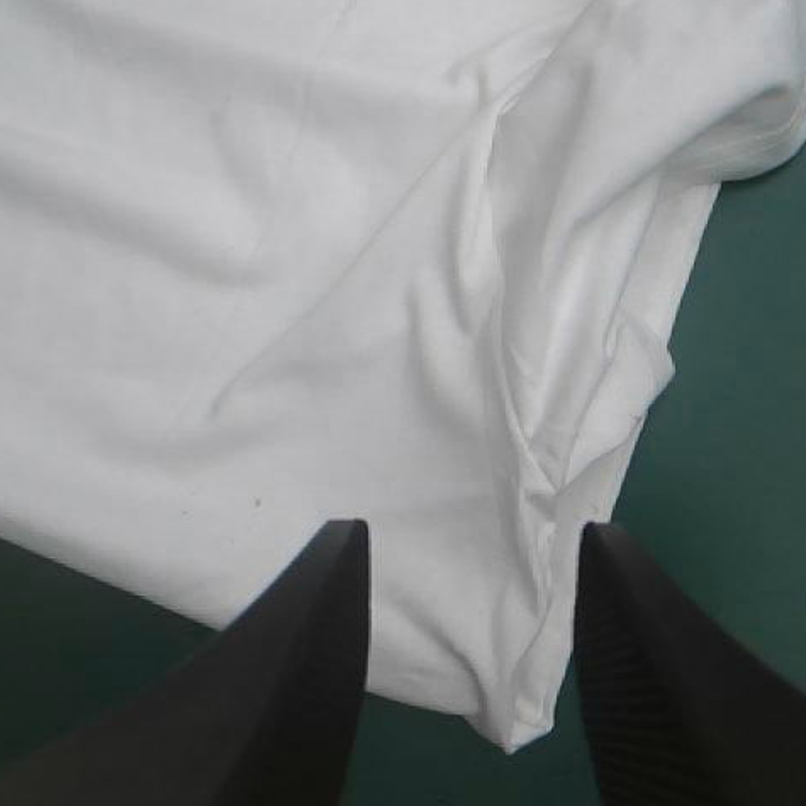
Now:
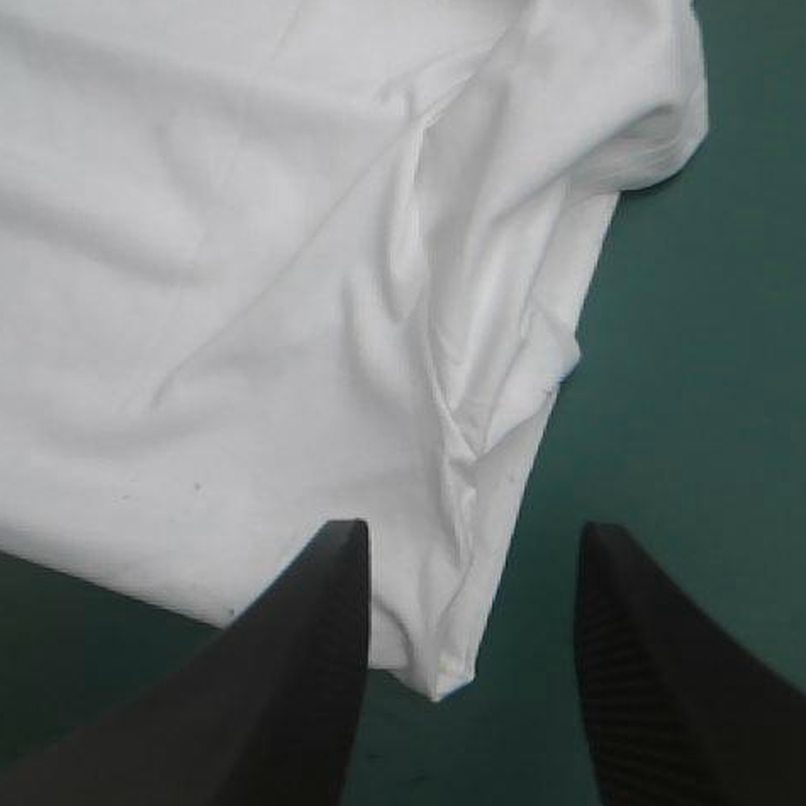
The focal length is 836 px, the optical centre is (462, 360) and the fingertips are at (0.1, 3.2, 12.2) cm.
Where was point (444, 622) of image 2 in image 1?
[520, 668]
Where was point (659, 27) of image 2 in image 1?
out of view
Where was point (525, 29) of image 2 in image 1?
[611, 0]
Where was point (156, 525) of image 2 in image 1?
[217, 543]
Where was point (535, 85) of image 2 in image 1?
[624, 66]
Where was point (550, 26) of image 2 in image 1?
out of view
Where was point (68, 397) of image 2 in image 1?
[124, 404]
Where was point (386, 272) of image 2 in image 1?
[455, 277]
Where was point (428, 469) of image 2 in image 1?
[501, 499]
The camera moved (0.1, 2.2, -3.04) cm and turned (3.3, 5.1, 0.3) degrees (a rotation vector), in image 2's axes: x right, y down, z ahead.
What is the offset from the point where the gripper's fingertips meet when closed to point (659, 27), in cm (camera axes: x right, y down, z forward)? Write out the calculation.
Match in image 1: out of view, so can't triangulate
Depth by eye ≈ 30.2 cm
Right of the camera ≈ 7.0 cm
Down from the camera ≈ -11.9 cm
Offset = (right, down, depth) − fingertips = (7.0, -11.9, 30.2) − (0.1, 3.2, 12.2) = (6.9, -15.1, 18.0) cm
Between the fingers? no
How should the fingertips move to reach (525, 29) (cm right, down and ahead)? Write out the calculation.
Match in image 1: (611, 0)
Lens distortion: small
Corrected for the turn = (611, 0) rotated by (-3.3, -5.1, -0.3) degrees = (531, 59)
Shift in y = 59 − 29 = 30 px
Pixels from centre = 59 − 360 = -301 px
Depth = (focal length × move down − pixels from centre × move ahead) ÷ shift = (836 × 2.2 − (-301) × (-3.04)) ÷ 30 = (1839.2 − 915.04) ÷ 30 = 924.16 ÷ 30 = 30.8 cm
Right of the camera = (x − centre x) × depth ÷ focal length = (525 − 462) × 30.8 ÷ 836 = 2.3 cm
Down from the camera = (y − centre y) × depth ÷ focal length = (29 − 360) × 30.8 ÷ 836 = -12.2 cm
Offset = (right, down, depth) − fingertips = (2.3, -12.2, 30.8) − (0.1, 3.2, 12.2) = (2.2, -15.4, 18.6) cm
Between the fingers? no
